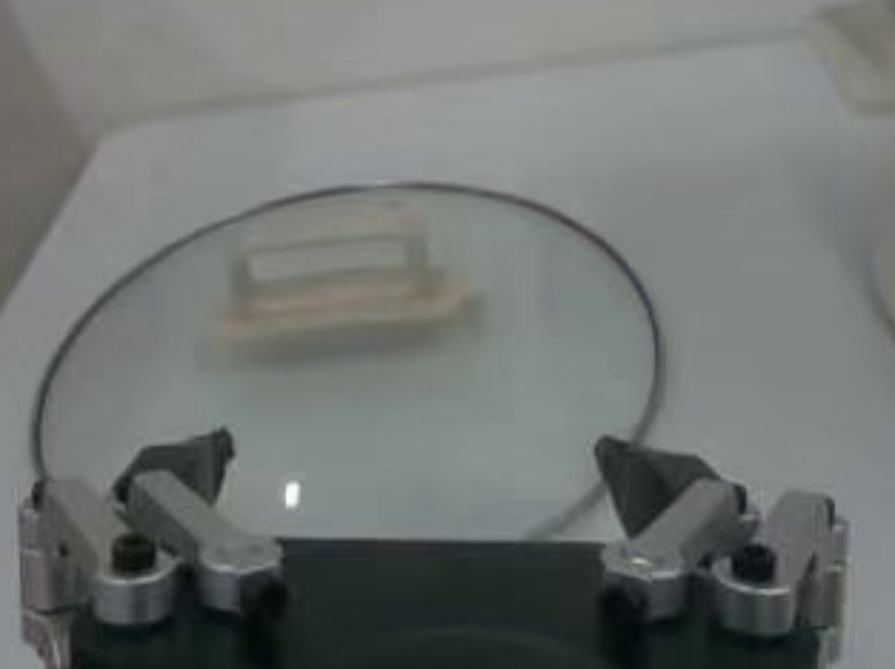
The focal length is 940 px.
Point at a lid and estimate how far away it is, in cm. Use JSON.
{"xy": [407, 327], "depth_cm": 43.6}
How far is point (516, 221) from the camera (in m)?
0.493
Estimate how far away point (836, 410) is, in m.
0.359
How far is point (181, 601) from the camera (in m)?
0.146
